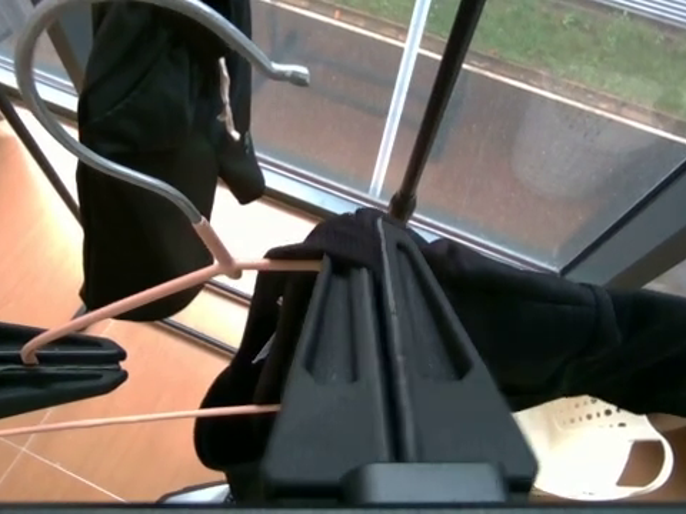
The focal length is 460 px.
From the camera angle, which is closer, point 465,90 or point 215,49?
point 215,49

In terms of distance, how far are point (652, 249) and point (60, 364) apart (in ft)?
3.706

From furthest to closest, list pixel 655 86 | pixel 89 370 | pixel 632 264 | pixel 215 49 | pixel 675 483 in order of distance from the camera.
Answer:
pixel 675 483 > pixel 632 264 > pixel 655 86 > pixel 215 49 > pixel 89 370

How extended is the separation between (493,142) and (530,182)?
161mm

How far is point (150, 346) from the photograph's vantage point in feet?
4.357

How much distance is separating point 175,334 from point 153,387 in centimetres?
16.0

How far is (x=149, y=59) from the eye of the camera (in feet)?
1.448

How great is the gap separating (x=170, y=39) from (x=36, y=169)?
147.0 centimetres

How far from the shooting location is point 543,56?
95.3 cm

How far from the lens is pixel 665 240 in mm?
975

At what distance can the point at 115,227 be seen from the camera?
0.506m

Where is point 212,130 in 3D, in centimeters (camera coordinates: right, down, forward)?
(-18.4, -17.6, 64.0)

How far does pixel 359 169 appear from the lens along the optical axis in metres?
1.471

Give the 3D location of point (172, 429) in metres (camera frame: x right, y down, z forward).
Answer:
(-0.458, 0.461, 1.218)

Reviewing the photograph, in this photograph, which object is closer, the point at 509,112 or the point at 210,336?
the point at 509,112

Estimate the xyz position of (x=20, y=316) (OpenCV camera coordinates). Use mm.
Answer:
(-950, 175, 1326)

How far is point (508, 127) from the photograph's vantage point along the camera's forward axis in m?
1.129

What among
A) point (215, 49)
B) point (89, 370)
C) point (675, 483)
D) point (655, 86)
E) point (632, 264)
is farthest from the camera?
point (675, 483)

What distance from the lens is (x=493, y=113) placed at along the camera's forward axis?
1110 millimetres

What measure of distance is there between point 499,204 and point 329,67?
0.618 metres

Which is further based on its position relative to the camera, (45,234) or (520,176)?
(45,234)

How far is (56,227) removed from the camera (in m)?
1.493

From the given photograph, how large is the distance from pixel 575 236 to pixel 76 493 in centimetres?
150.0
